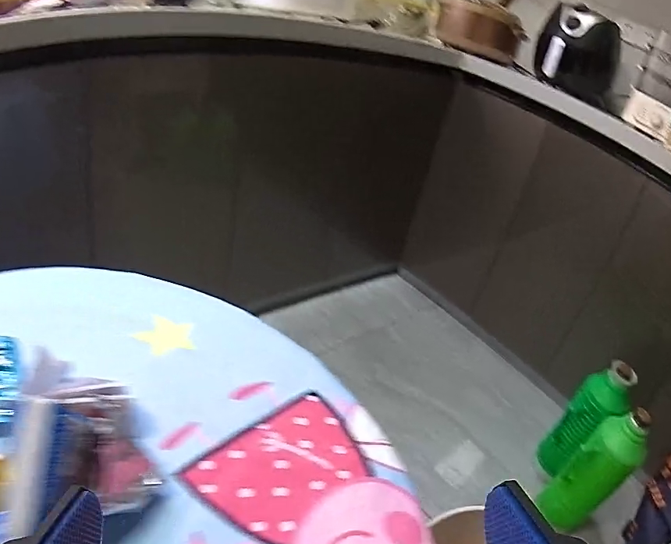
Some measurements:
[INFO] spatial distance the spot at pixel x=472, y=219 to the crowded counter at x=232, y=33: 0.89 meters.
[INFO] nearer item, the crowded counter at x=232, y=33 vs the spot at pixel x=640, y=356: The crowded counter at x=232, y=33.
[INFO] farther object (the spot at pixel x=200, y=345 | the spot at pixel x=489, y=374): The spot at pixel x=489, y=374.
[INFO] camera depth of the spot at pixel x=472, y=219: 1.42 meters.
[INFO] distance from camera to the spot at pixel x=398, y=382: 1.23 meters.
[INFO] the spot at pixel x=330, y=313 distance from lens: 1.42 meters.
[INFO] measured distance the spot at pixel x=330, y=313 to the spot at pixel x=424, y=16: 1.20 meters.
